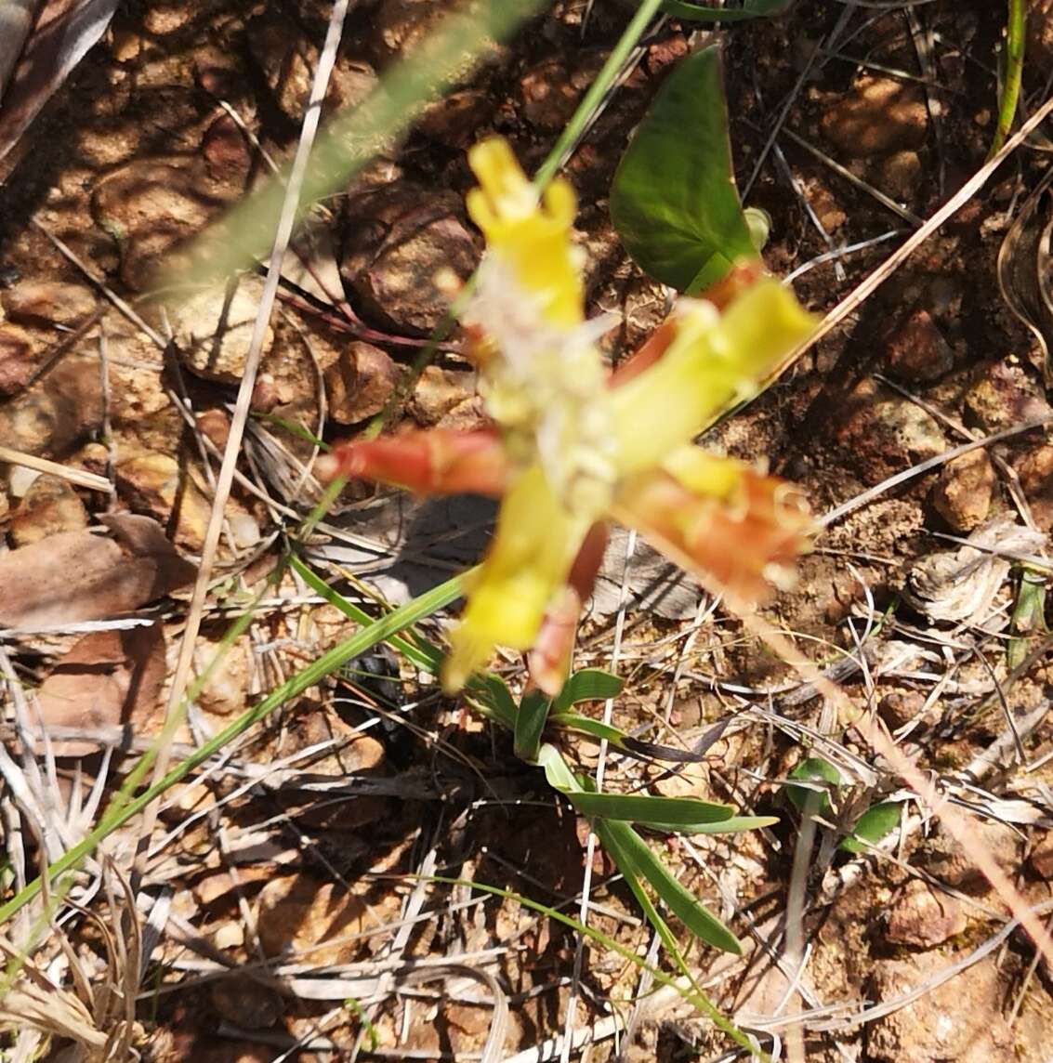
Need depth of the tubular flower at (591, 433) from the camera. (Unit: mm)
162 mm

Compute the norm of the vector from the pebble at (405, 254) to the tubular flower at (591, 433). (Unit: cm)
12.4 cm

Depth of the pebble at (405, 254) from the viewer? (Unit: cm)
27.6 cm

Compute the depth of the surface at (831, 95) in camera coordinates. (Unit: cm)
28.1 cm

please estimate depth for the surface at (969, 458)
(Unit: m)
0.281 m

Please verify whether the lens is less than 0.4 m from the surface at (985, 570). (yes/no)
Yes

